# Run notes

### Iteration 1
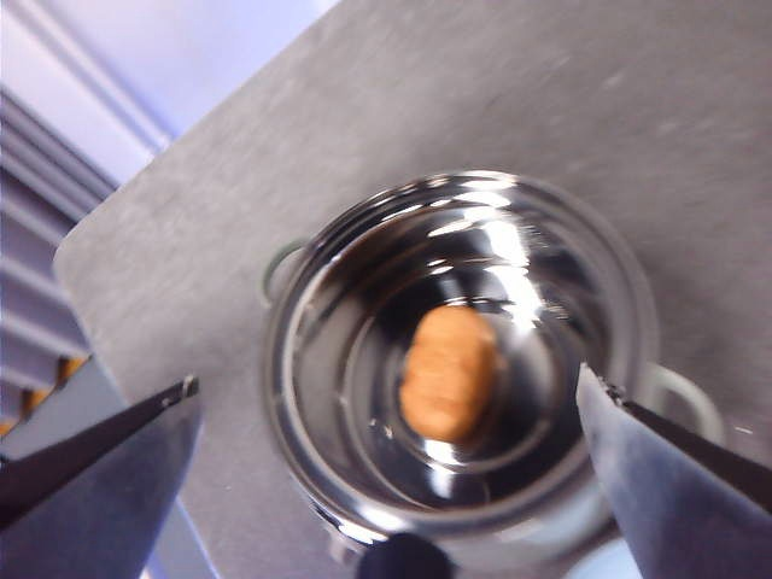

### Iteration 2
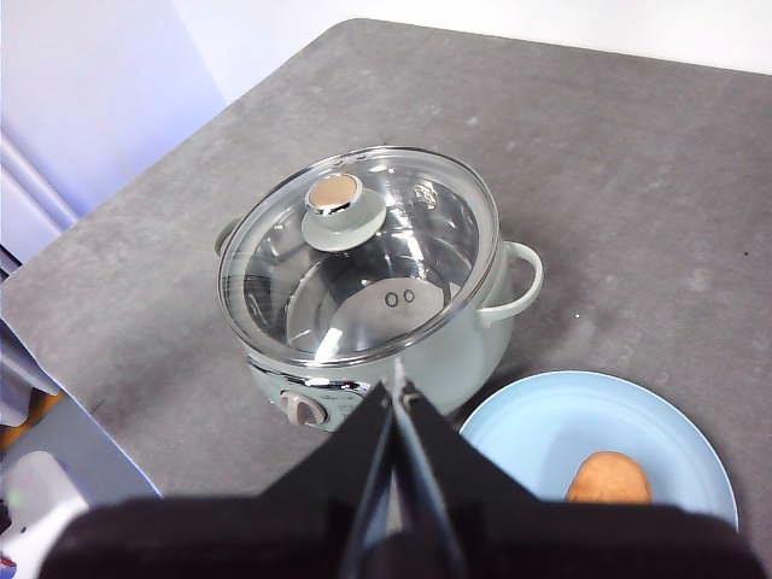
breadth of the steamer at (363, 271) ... 23 cm
